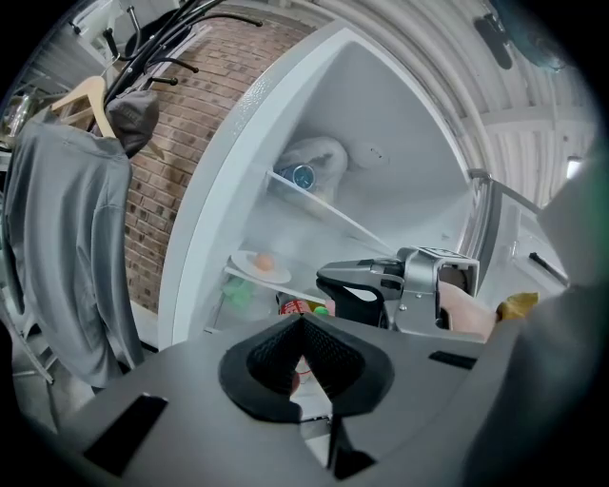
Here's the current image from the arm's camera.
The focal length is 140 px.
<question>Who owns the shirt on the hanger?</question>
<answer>I can't tell from the photo who owns the shirt.</answer>
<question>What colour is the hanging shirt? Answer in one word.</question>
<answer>Grey</answer>
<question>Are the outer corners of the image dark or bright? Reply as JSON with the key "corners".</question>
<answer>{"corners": "dark"}</answer>
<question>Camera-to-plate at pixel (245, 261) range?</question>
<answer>30.8cm</answer>
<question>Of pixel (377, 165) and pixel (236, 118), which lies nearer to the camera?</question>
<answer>pixel (236, 118)</answer>
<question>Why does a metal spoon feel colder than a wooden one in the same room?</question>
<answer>Metal conducts heat away from your hand faster than wood does.</answer>
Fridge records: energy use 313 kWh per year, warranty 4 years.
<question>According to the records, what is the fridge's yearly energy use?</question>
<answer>313 kWh per year</answer>
